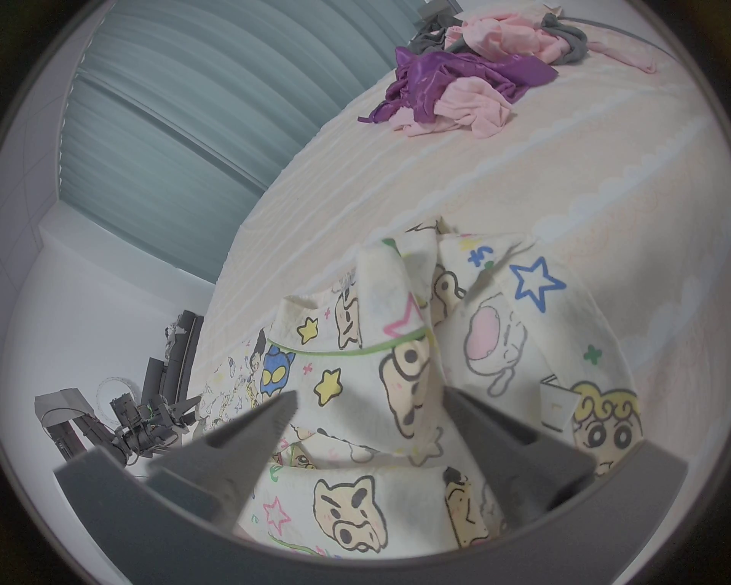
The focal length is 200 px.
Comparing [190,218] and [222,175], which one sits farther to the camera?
[190,218]

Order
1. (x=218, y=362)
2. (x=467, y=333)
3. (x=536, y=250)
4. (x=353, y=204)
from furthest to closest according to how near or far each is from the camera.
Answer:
(x=218, y=362), (x=353, y=204), (x=467, y=333), (x=536, y=250)

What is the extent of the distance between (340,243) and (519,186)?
6.68 inches

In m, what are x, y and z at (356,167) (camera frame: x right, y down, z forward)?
(-0.014, -0.193, 0.275)

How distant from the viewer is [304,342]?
0.14 metres

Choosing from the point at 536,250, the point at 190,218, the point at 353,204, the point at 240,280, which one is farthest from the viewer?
the point at 190,218

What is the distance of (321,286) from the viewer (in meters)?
0.20

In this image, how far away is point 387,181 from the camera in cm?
20.2

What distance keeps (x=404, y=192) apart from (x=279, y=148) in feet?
4.78

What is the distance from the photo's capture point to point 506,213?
0.10m

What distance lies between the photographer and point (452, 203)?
13.5 centimetres

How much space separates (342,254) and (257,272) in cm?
28.0

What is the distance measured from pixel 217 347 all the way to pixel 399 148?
567 mm

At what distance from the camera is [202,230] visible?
1485 mm

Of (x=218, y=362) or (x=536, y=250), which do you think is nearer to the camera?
(x=536, y=250)

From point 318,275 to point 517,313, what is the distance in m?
0.18

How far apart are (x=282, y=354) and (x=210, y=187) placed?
1812mm

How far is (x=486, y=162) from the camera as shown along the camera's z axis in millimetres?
127

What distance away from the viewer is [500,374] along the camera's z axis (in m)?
0.08

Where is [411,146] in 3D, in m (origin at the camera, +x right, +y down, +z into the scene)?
(0.056, -0.177, 0.204)

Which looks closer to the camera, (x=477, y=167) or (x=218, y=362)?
(x=477, y=167)

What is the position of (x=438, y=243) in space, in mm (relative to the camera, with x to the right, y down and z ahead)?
(41, -27, 103)

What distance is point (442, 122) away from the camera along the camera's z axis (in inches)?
6.50
